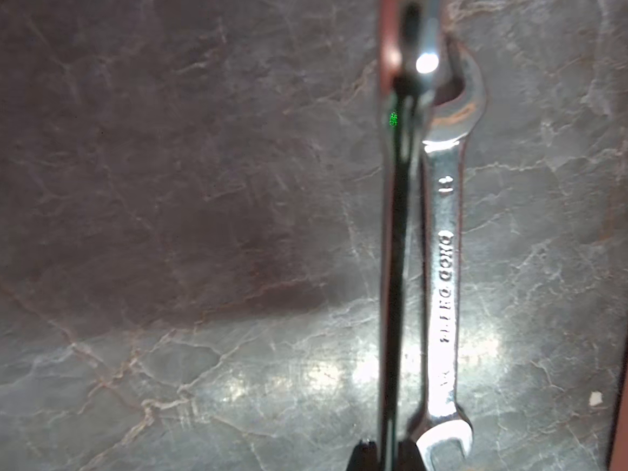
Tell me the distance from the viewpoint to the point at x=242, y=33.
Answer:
Roughly 114 millimetres
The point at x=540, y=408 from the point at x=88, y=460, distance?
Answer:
Roughly 175 millimetres
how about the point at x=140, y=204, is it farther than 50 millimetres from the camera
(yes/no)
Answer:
Yes
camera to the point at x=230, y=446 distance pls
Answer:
Roughly 140 millimetres
